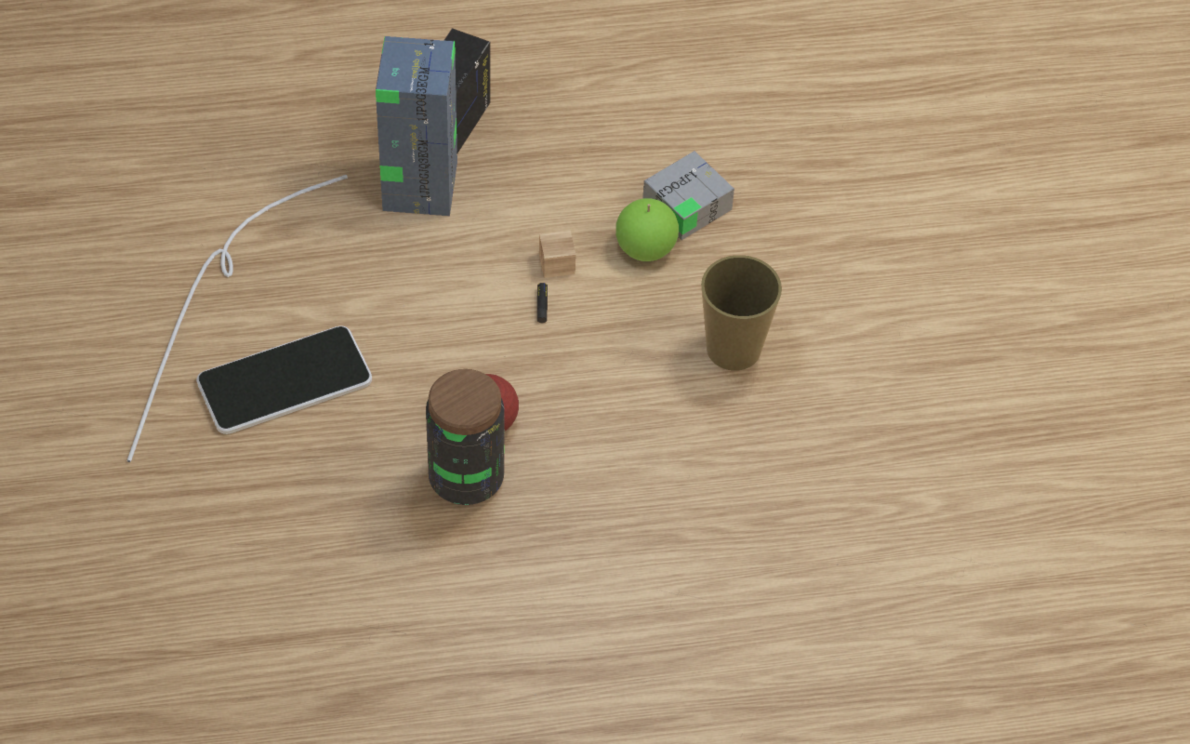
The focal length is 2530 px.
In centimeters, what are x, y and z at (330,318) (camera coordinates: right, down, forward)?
(-26.5, -5.3, 252.7)

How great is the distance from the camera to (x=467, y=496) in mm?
2383

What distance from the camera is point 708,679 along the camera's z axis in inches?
90.52

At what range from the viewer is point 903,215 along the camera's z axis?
8.622ft

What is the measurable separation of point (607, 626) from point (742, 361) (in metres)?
0.322

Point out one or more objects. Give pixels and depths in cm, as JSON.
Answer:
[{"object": "cup", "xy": [738, 309], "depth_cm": 251.2}, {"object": "box", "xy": [691, 192], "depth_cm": 259.1}]

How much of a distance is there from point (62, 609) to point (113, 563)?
6.5cm

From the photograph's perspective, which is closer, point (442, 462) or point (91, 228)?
point (442, 462)

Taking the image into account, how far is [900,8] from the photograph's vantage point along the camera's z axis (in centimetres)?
280.2

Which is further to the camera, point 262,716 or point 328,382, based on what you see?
point 328,382

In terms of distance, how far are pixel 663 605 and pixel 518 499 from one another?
0.178 metres

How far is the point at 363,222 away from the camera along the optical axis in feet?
8.532

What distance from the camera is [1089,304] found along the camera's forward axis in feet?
8.419

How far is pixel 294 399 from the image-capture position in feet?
8.063

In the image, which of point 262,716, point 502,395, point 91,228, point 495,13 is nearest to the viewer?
point 262,716

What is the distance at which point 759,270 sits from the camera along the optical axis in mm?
2465

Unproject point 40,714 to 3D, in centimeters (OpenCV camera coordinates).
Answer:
(-49.6, 30.6, 225.8)

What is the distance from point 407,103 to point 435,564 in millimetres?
457
